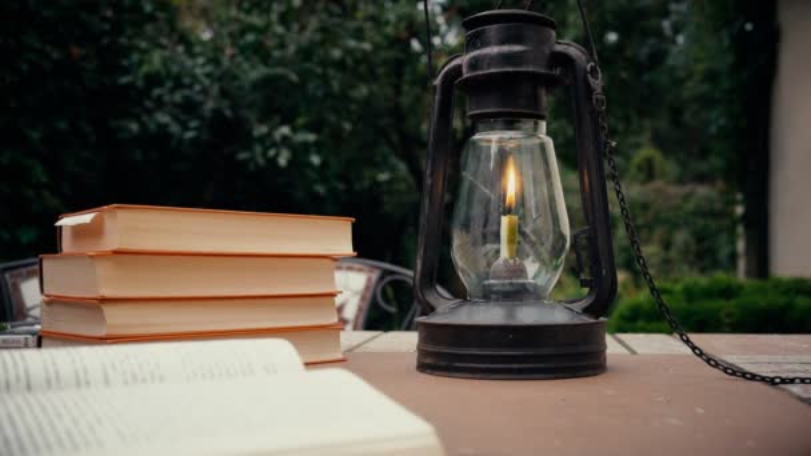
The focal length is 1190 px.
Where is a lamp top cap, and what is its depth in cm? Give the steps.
Location: (507, 19)
Edges: (462, 22), (552, 19)
Apparent size = √((552 - 462)² + (22 - 19)²) = 90 px
Real size ≈ 6.1 cm
Depth = focal length × real size / apparent size = 1190 × 6.1 / 90 = 80.7 cm
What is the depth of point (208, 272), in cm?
76.0
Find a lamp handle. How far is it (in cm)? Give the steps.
Location: (590, 180)
Edges: (574, 44), (603, 314)
Apparent size = √((603 - 574)² + (314 - 44)²) = 272 px
Real size ≈ 18.4 cm
Depth = focal length × real size / apparent size = 1190 × 18.4 / 272 = 80.5 cm
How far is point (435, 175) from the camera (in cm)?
85.7
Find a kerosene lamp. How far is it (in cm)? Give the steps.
Location: (514, 212)
Edges: (511, 378), (514, 10)
Apparent size = √((514 - 511)² + (378 - 10)²) = 368 px
Real size ≈ 25.2 cm
Depth = focal length × real size / apparent size = 1190 × 25.2 / 368 = 81.5 cm
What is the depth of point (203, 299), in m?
0.753
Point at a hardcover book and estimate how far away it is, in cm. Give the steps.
Location: (299, 338)
Edges: (43, 338), (339, 340)
Apparent size = √((339 - 43)² + (340 - 338)²) = 296 px
Real size ≈ 20.1 cm
Depth = focal length × real size / apparent size = 1190 × 20.1 / 296 = 80.8 cm
